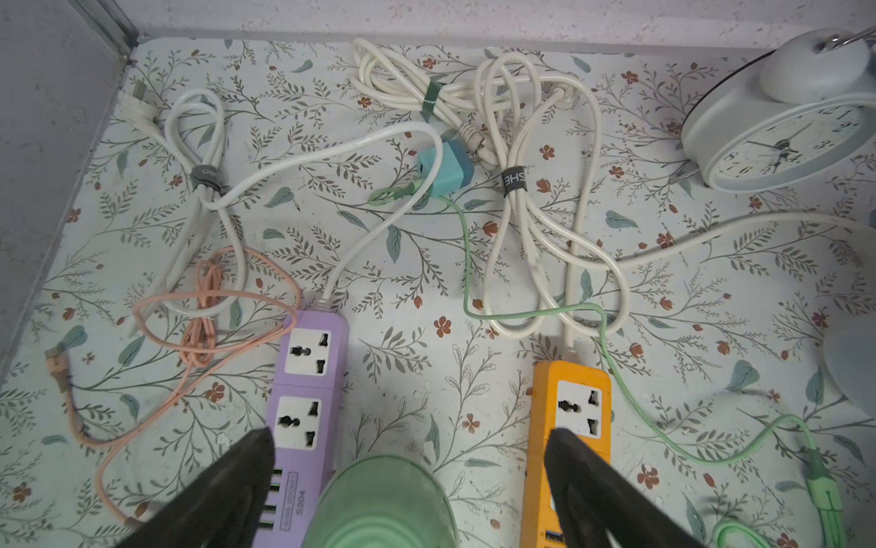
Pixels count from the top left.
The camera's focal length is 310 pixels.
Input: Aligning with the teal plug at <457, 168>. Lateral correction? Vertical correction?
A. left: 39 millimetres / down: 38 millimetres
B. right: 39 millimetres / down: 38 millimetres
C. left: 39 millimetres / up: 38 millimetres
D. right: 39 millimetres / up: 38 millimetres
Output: D.
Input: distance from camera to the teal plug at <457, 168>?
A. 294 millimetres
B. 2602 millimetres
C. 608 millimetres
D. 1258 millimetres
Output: A.
